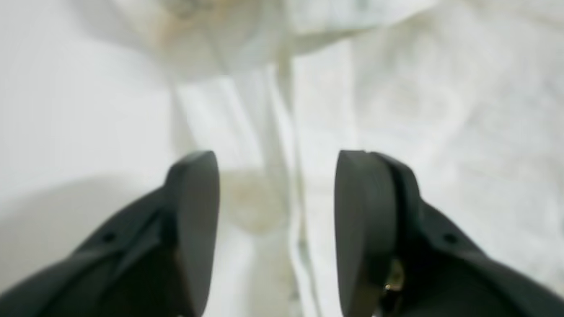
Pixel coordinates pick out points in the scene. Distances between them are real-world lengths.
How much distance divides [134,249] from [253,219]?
0.078 m

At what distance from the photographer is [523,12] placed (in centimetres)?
14.1

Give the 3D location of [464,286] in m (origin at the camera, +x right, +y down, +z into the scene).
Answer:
(0.033, 0.023, 0.069)

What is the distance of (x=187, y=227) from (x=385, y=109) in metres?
0.089

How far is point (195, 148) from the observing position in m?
0.151

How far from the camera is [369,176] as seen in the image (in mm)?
89

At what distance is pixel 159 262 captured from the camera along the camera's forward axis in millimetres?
83

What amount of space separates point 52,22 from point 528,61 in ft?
0.568

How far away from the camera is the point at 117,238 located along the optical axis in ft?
0.261

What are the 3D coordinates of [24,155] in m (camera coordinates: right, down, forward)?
(-0.104, -0.001, 0.160)

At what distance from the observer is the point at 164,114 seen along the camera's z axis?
0.494 feet

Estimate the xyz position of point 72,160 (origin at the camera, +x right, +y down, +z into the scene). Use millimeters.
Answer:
(-83, 1, 158)

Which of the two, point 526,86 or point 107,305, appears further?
point 526,86

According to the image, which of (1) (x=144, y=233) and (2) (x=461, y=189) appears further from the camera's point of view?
(2) (x=461, y=189)

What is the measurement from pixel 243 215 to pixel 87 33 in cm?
8.8

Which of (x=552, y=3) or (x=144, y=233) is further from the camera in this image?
(x=552, y=3)

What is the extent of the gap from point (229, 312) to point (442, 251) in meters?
0.114

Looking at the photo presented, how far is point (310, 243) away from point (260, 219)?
22 millimetres

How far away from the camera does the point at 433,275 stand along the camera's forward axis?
7.7 centimetres

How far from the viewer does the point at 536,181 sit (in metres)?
0.151

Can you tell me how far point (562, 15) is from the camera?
14.0cm
